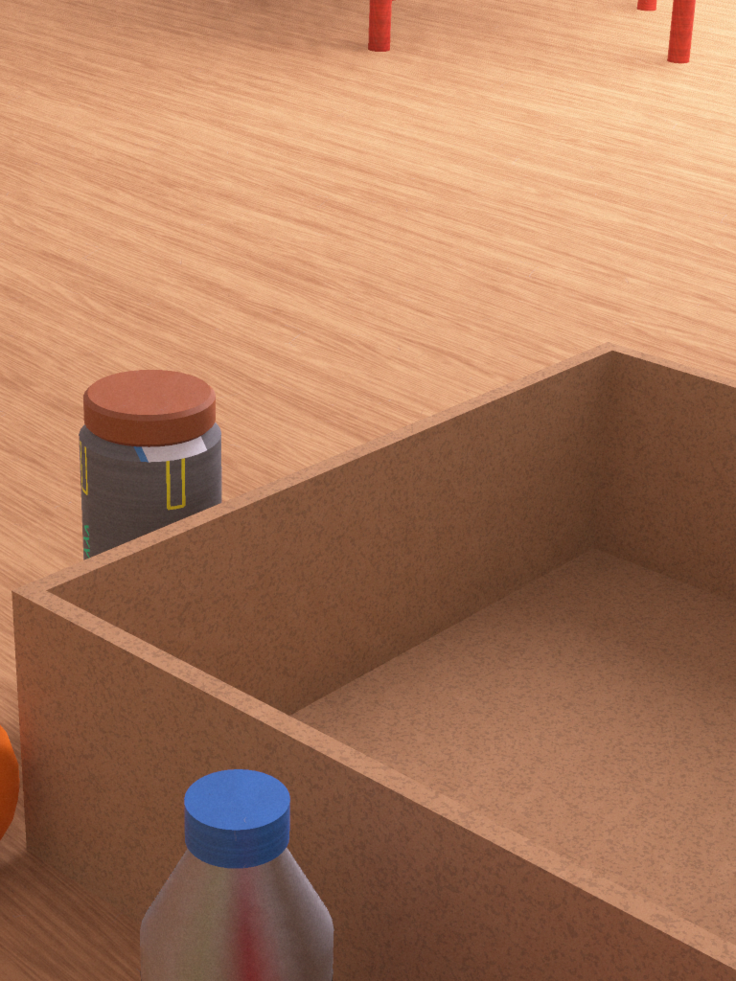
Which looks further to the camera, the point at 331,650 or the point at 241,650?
the point at 331,650

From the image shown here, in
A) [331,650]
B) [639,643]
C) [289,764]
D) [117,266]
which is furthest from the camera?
[117,266]

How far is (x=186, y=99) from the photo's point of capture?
1.995 metres

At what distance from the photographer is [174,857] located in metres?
0.666

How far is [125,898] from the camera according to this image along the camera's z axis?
697 mm

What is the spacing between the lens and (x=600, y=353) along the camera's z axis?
0.944m

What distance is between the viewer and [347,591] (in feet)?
2.739

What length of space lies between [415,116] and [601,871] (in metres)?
1.348

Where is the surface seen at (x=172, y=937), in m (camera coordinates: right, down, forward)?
(-0.056, 0.127, 0.510)

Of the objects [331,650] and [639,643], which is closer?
[331,650]

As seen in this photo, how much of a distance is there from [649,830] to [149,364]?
603mm

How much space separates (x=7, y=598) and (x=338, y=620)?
0.647ft

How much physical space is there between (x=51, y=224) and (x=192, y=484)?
32.02 inches

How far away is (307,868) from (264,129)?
1363mm

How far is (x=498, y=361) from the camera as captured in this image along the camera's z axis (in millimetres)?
1271

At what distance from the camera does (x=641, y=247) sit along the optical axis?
1534mm

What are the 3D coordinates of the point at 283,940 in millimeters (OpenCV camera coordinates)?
(-24, 127, 509)

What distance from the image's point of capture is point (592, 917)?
0.529 m

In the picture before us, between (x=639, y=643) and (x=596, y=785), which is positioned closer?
(x=596, y=785)

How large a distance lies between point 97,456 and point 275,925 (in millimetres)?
317

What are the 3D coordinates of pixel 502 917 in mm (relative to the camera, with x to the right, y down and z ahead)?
(42, 132, 555)

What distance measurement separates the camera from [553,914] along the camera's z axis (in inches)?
21.25

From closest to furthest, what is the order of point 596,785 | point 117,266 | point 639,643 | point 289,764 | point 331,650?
point 289,764 → point 596,785 → point 331,650 → point 639,643 → point 117,266
